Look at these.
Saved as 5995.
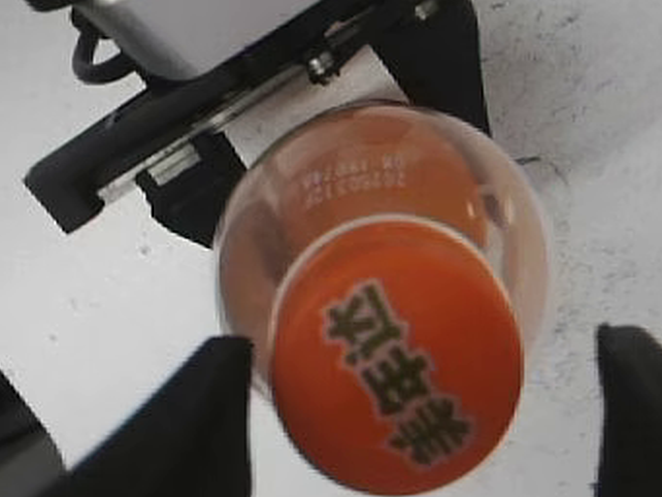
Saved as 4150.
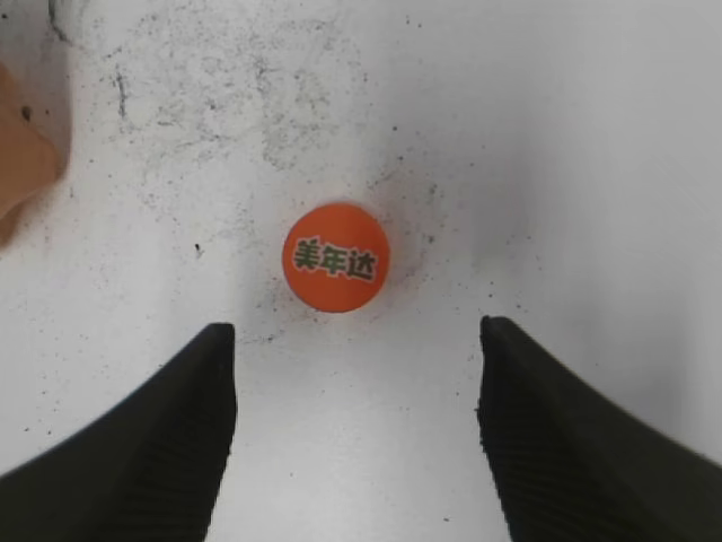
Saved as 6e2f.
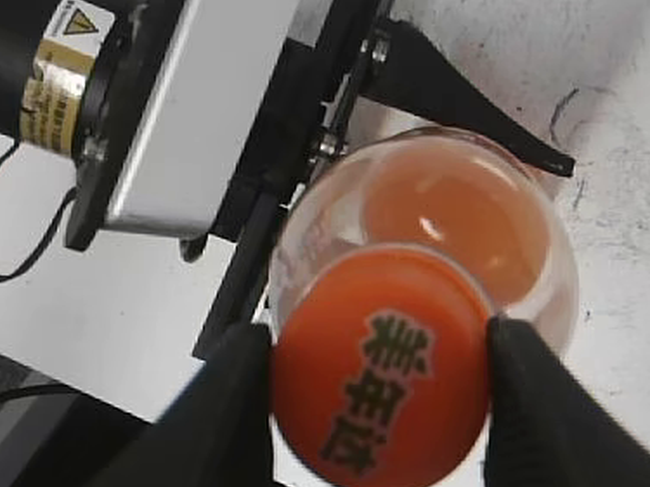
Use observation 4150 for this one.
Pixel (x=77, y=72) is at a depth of 6 inches.
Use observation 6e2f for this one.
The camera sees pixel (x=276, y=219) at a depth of 10 inches.
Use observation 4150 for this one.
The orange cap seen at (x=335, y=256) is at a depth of 6 inches.
